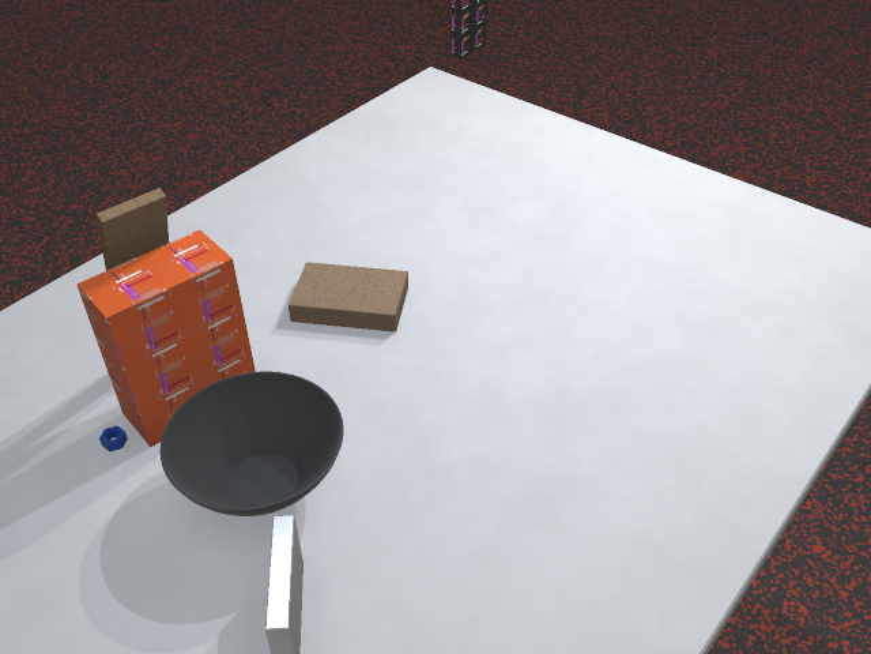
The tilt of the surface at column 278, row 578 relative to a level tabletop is 0°.
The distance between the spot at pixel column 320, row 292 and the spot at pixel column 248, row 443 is 19.6cm.
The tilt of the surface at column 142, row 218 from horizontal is 72°.
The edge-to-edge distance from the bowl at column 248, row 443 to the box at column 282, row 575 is 1.0cm.
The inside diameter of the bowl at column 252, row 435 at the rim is 14.1cm.
